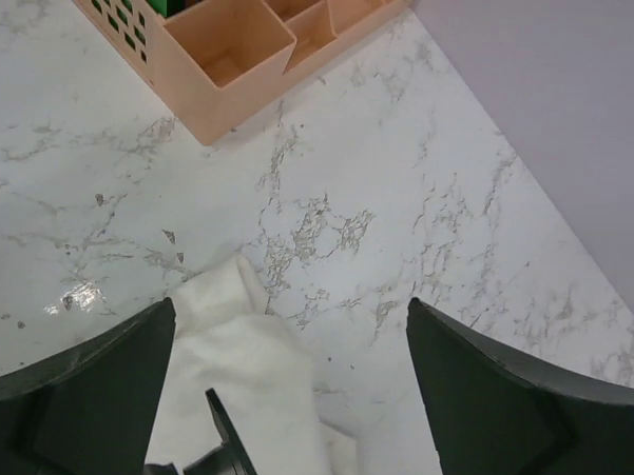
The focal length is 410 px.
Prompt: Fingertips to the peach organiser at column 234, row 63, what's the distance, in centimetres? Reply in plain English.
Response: 31.0 centimetres, roughly.

